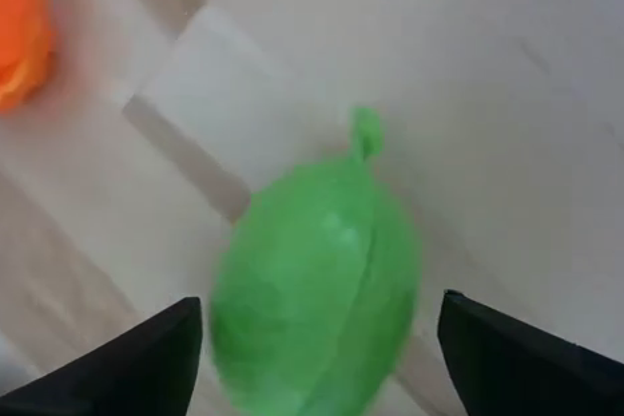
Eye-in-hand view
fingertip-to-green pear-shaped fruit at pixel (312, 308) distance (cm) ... 1.8
